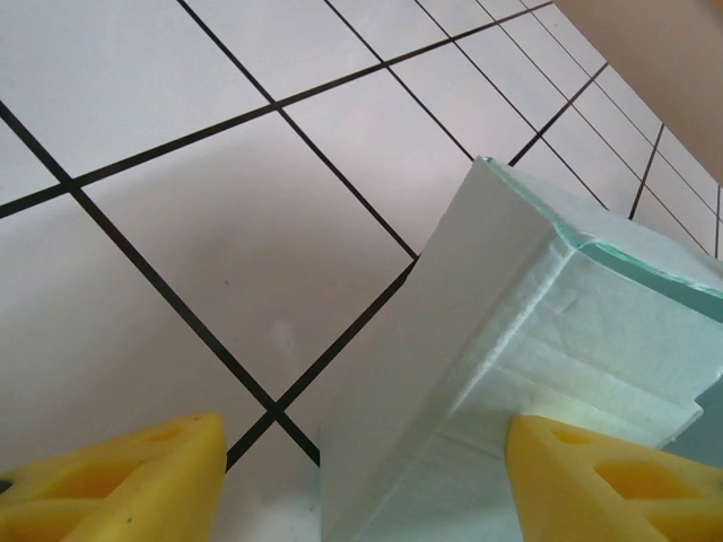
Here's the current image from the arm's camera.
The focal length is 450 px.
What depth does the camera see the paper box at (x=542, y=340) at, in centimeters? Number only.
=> 8.0
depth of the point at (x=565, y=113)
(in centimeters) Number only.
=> 39.1
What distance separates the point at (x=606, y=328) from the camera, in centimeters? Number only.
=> 7.8
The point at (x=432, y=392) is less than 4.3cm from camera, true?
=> No.
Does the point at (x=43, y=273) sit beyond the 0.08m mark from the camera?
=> Yes.
